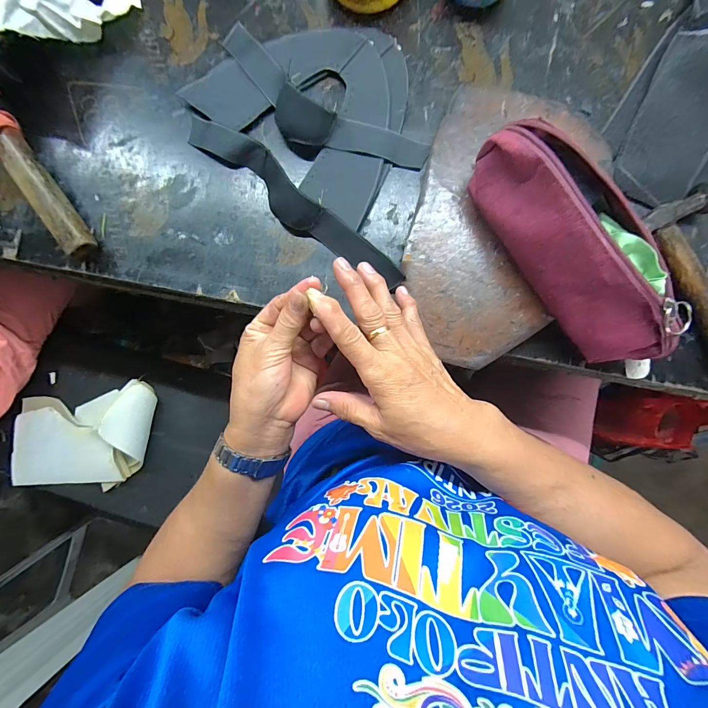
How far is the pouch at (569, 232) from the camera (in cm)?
29.0
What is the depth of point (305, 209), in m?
0.331
